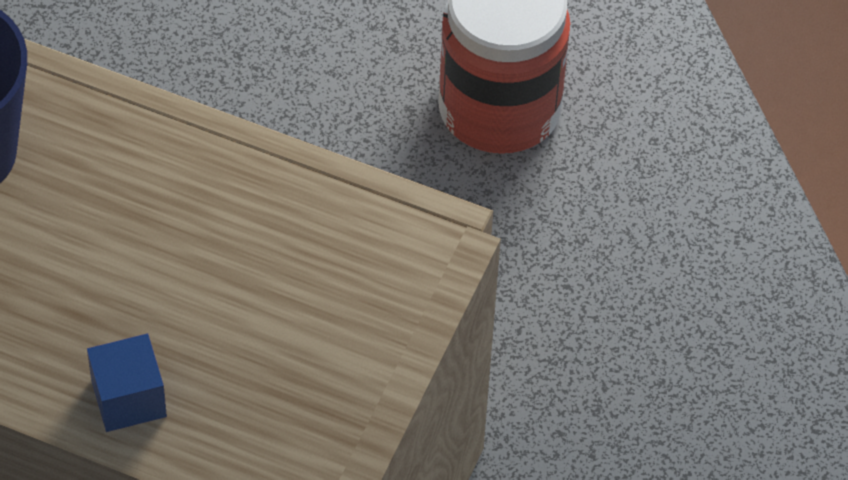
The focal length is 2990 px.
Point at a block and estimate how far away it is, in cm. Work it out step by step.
Position in the image: (127, 382)
Opposite edges: (117, 341), (137, 424)
Size in the image = √((137 - 117)² + (424 - 341)²) = 85 px
True size ≈ 4.0 cm
Distance = focal length · true size / size in the image = 2990 · 4.0 / 85 = 140.7 cm
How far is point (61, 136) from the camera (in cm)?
148.1
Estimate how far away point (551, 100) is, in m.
1.706
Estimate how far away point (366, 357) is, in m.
1.416
